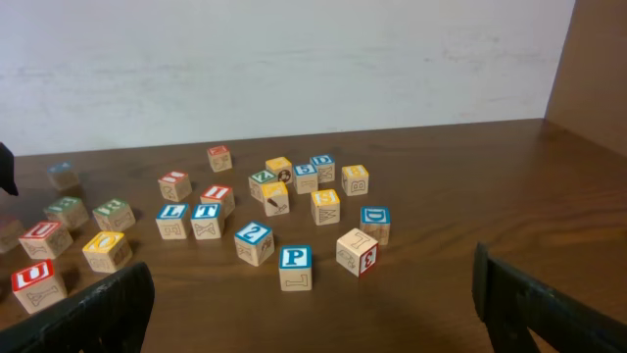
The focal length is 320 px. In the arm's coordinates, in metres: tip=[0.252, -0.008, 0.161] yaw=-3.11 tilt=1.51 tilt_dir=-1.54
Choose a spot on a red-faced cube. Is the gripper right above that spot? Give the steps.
Red-faced cube: at (46, 240)
Going straight down, the gripper lands: below the image
Offset right in the image ≈ -0.292 m
Offset up in the image ≈ 0.195 m
Image right, in the arm's axes = (cos(yaw), sin(yaw)) = (cos(-3.11), sin(-3.11)) = (-1.000, -0.032)
Image up, in the arm's axes = (-sin(yaw), cos(yaw)) = (0.032, -1.000)
Move = offset right · image right + offset up · image up = -0.292 · (-1.000, -0.032) + 0.195 · (0.032, -1.000) = (0.298, -0.186) m
New position = tip + move = (0.252, -0.008) + (0.298, -0.186) = (0.550, -0.194) m
Distance to move = √(0.298² + (-0.186)²) = 0.351 m
Lined up (within 0.02 m)? 0.351 ≥ 0.02, so no
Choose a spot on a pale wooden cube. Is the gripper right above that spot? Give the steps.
Pale wooden cube: at (358, 245)
Going straight down, the gripper lands: below the image
Offset right in the image ≈ 0.038 m
Offset up in the image ≈ 0.174 m
Image right, in the arm's axes = (cos(yaw), sin(yaw)) = (cos(-3.11), sin(-3.11)) = (-1.000, -0.032)
Image up, in the arm's axes = (-sin(yaw), cos(yaw)) = (0.032, -1.000)
Move = offset right · image right + offset up · image up = 0.038 · (-1.000, -0.032) + 0.174 · (0.032, -1.000) = (-0.032, -0.175) m
New position = tip + move = (0.252, -0.008) + (-0.032, -0.175) = (0.220, -0.183) m
Distance to move = √((-0.032)² + (-0.175)²) = 0.178 m
Lined up (within 0.02 m)? 0.178 ≥ 0.02, so no
